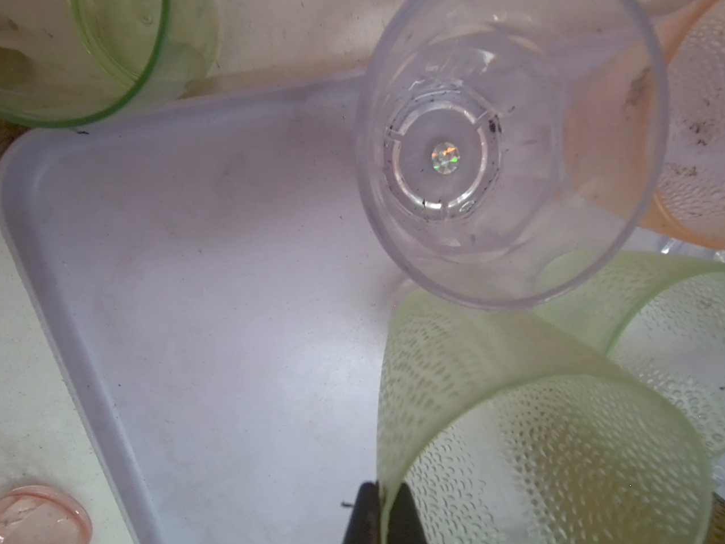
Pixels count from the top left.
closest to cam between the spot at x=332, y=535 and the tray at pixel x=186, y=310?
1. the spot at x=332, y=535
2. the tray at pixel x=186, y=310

2. the tray at pixel x=186, y=310

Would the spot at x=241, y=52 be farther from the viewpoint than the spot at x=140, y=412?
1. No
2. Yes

1. No

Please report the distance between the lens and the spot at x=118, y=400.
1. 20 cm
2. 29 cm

1. 20 cm

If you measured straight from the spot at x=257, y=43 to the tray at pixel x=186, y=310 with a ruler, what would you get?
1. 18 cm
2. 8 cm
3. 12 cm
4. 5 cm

3. 12 cm

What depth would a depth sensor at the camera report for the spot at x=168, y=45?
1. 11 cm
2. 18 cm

1. 11 cm

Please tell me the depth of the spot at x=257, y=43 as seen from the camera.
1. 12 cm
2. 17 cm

2. 17 cm

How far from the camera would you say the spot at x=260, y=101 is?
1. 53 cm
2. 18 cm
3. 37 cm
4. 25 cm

2. 18 cm

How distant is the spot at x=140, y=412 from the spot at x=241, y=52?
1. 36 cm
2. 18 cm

2. 18 cm

